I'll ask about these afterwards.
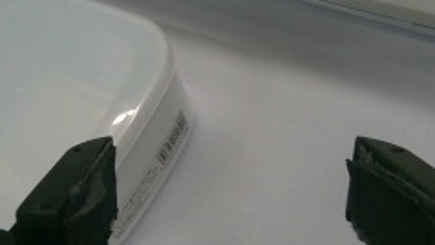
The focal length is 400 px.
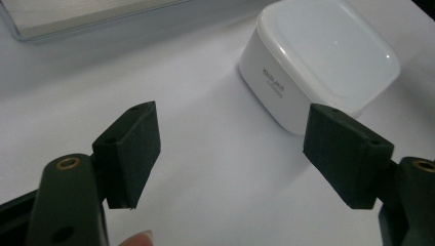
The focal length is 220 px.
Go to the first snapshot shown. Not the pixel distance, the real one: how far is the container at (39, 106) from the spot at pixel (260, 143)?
Around 4.3 inches.
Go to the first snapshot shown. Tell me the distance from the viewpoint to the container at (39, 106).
I'd say 6.7 inches.
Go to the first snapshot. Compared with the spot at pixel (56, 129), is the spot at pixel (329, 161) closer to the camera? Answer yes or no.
No.
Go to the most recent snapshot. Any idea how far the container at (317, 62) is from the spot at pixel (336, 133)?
approx 4.2 inches
